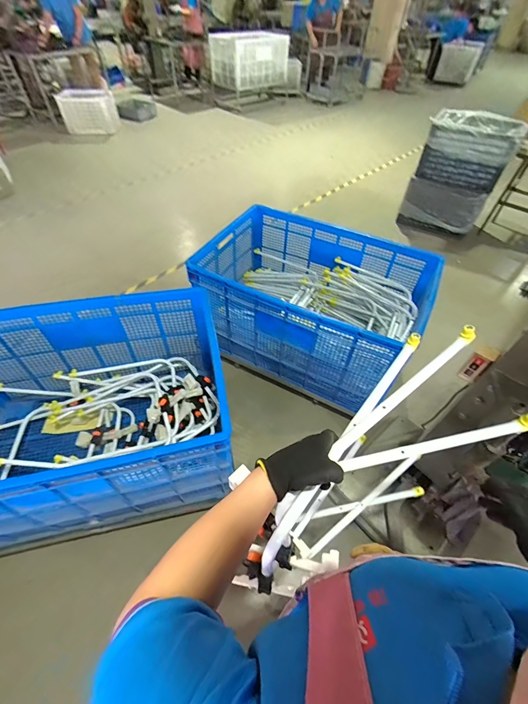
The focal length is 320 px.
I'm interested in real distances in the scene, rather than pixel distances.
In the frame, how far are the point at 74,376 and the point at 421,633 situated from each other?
1626 mm

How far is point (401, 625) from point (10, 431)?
6.092 feet

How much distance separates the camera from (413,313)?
1782 mm

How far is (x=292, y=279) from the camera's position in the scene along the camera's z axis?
84.64 inches

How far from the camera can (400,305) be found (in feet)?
5.961

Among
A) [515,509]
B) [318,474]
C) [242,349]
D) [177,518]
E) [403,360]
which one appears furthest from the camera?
[242,349]

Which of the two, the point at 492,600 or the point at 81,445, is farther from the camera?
the point at 81,445

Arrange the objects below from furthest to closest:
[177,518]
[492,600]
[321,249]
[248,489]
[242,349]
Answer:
[321,249]
[242,349]
[177,518]
[248,489]
[492,600]

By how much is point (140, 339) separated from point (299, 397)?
910 millimetres

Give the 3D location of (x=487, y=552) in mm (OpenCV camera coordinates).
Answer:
(922, 828, 1302)

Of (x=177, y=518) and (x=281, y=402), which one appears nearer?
(x=177, y=518)

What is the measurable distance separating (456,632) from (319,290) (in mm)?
1874

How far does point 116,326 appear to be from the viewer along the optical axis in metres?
1.382

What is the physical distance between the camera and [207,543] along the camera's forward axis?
1.060ft

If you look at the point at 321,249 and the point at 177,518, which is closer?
the point at 177,518

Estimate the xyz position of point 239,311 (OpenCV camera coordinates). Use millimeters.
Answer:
(-121, -198, 1554)

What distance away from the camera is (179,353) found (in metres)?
1.625

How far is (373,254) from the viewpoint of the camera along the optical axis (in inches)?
73.22

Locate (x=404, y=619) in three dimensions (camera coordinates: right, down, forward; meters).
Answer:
(0.091, 0.173, 0.204)

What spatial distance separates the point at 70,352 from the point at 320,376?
47.41 inches

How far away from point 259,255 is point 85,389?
4.432ft

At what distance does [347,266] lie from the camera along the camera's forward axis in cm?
196.4

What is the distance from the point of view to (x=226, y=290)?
4.864 ft
